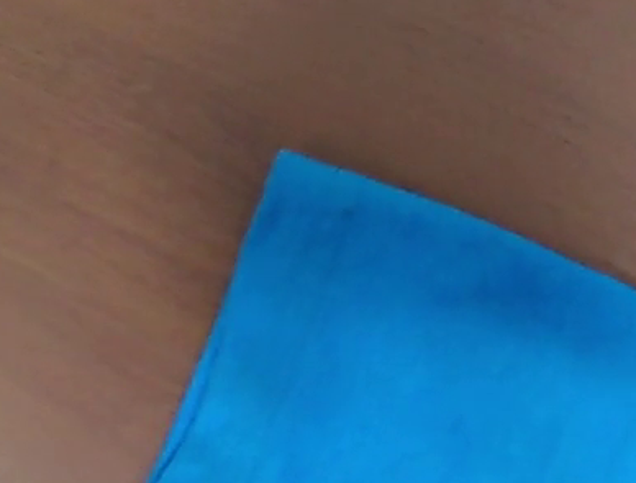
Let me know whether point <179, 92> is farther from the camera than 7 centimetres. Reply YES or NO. YES
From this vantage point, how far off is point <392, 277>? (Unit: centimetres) 15.4 centimetres
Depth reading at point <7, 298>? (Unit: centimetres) 16.1 centimetres
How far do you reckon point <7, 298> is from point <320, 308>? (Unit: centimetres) 7.8 centimetres
